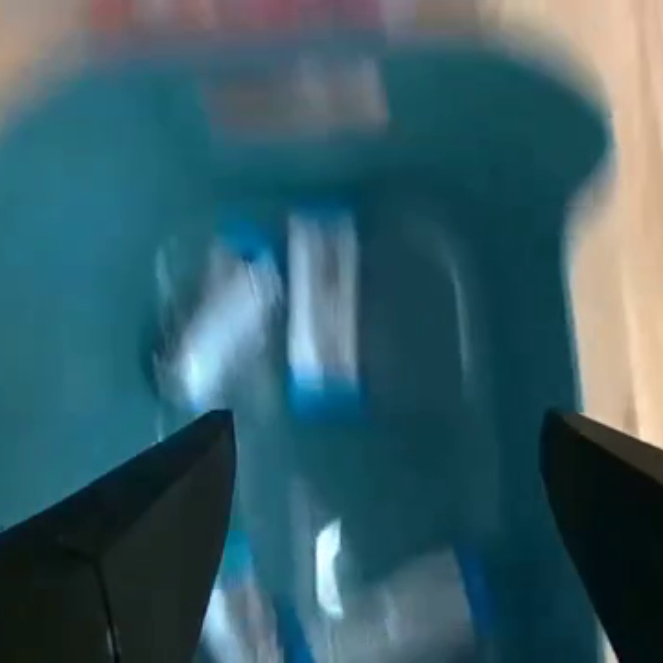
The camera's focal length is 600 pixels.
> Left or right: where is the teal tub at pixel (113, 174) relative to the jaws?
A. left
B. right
A
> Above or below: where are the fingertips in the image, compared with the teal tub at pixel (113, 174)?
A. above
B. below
B
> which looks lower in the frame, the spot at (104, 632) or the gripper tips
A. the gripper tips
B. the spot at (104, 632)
B
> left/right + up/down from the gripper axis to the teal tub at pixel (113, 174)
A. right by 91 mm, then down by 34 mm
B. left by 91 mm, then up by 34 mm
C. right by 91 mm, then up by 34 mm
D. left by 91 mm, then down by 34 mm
B
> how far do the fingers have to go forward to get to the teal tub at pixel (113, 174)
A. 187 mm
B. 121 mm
B
